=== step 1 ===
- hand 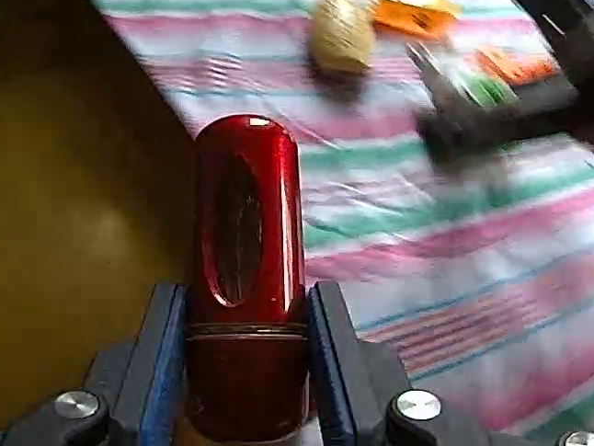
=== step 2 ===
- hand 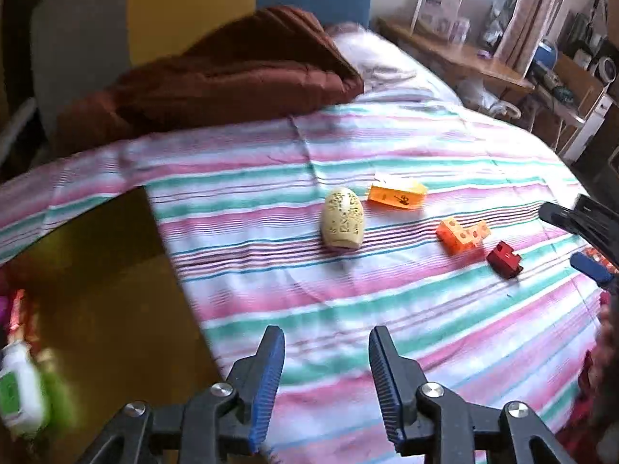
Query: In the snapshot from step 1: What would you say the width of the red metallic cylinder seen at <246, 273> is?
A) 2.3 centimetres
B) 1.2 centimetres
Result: A
